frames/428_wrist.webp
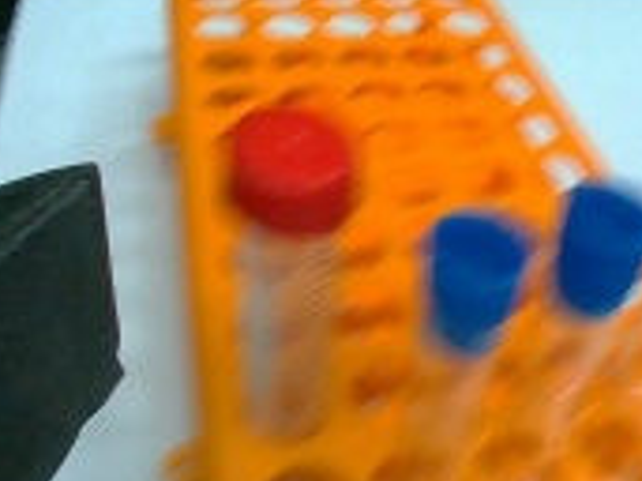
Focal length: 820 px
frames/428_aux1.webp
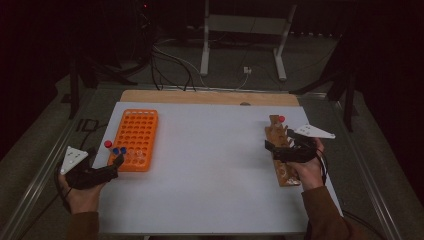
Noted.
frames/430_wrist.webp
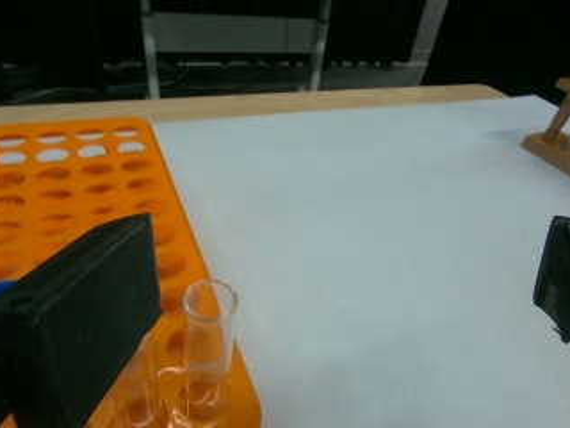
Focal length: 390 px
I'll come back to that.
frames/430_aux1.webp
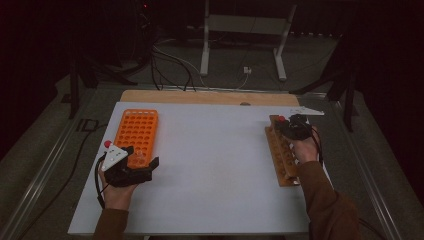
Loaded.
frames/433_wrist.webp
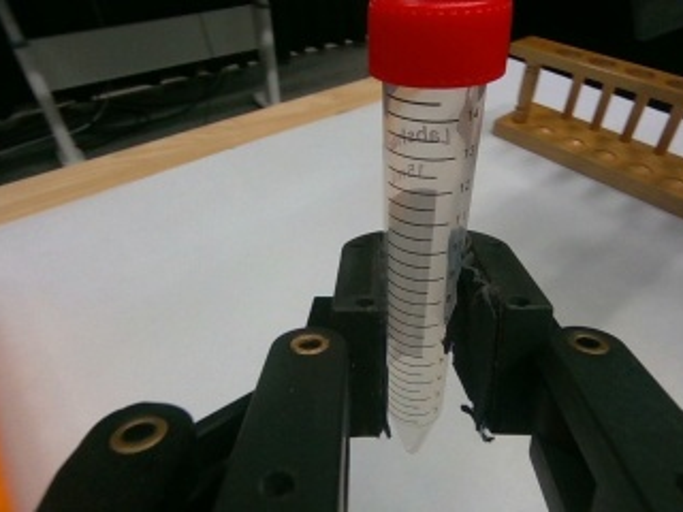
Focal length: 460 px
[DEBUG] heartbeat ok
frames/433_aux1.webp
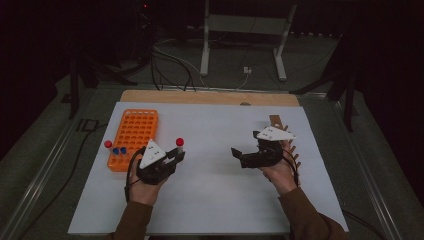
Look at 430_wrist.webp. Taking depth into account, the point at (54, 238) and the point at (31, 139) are 4 inches apart.
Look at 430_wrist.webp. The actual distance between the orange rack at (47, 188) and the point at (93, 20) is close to 57 inches.
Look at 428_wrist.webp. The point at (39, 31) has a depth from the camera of 15 inches.
